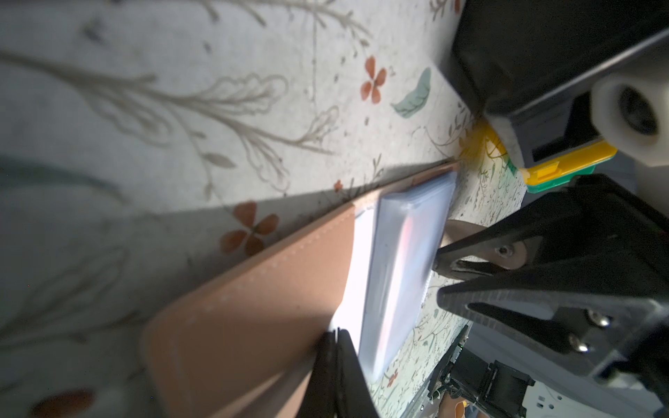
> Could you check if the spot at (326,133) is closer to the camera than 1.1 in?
no
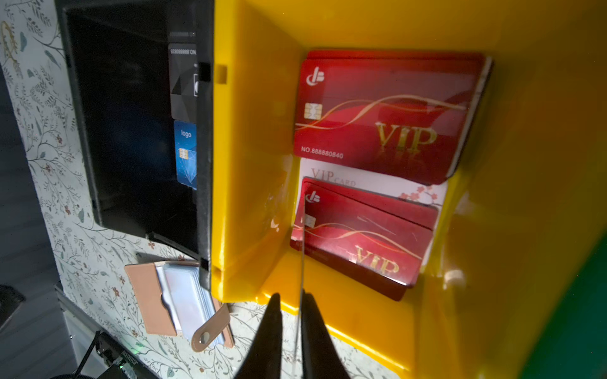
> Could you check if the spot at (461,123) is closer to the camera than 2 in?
no
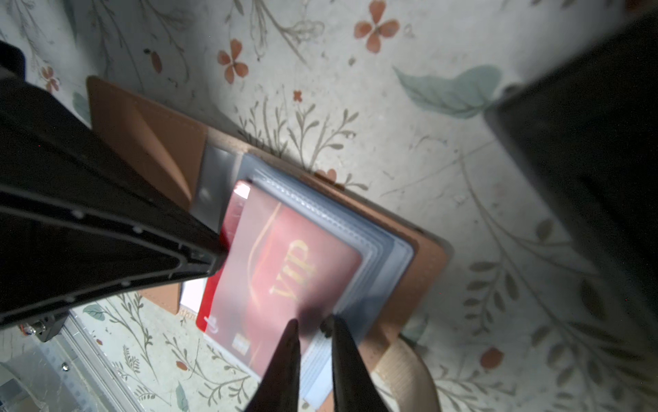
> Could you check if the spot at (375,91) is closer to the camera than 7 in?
yes
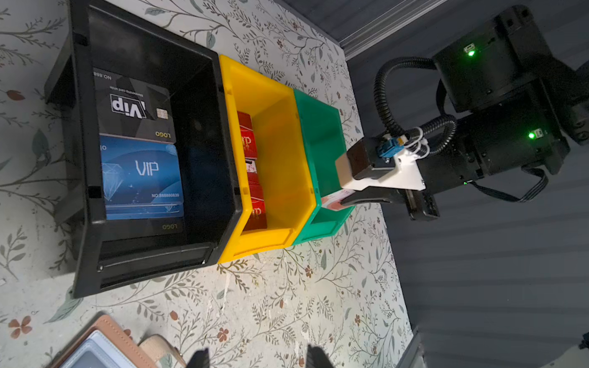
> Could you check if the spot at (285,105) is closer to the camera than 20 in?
yes
